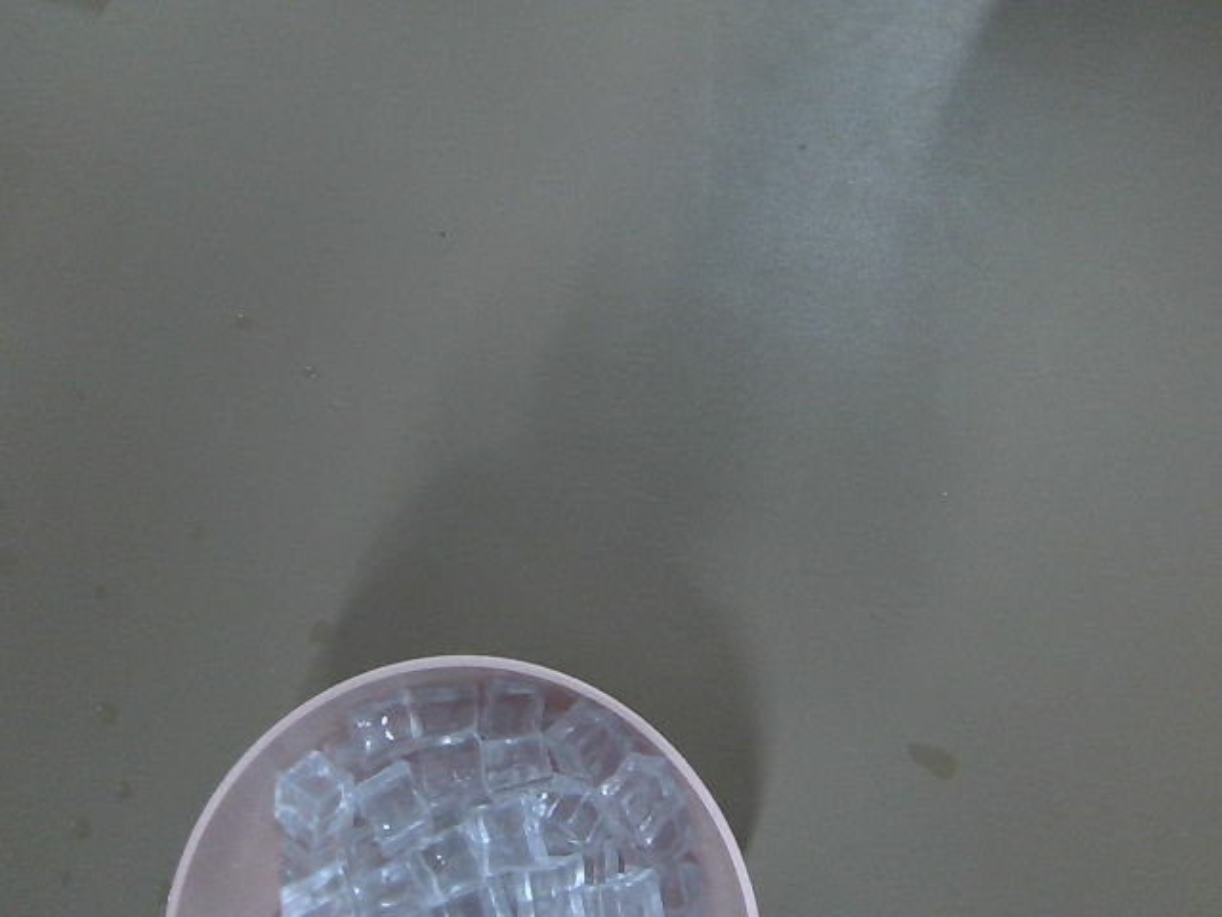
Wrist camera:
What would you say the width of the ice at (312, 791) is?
3.0cm.
